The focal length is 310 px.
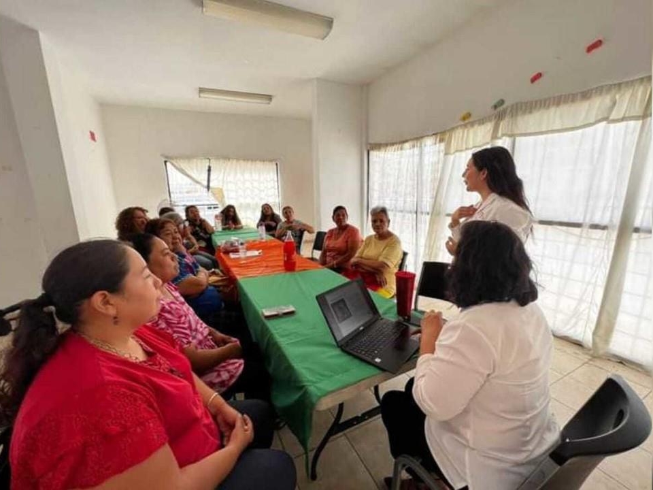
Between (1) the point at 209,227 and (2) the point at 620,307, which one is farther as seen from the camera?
(1) the point at 209,227

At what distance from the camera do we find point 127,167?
536cm

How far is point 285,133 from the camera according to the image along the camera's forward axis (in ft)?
21.0

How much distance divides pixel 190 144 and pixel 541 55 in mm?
5339

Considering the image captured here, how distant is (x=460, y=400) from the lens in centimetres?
85

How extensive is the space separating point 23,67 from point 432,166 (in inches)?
160

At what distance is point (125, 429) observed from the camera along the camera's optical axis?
68 cm

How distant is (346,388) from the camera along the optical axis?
40.0 inches

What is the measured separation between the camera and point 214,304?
2052 millimetres

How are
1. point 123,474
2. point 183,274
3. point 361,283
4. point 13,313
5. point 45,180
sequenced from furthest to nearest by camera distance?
point 45,180 > point 183,274 > point 361,283 > point 13,313 > point 123,474

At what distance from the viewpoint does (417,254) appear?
394cm

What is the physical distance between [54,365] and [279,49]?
345cm

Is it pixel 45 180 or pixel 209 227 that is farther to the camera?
pixel 209 227

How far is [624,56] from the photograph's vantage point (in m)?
1.91

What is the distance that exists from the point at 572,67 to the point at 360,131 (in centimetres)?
268

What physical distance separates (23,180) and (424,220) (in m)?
4.21

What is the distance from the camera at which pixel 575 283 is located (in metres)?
2.36

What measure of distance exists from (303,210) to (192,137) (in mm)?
2569

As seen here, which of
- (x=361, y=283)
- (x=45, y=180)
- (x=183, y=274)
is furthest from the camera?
(x=45, y=180)

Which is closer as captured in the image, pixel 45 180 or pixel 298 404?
pixel 298 404

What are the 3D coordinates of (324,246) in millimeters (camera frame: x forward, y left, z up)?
(3217, 26, -13)

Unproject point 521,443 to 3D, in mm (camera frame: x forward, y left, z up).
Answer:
(896, -559, -570)

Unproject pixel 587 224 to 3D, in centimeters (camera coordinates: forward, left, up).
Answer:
(223, -186, 15)
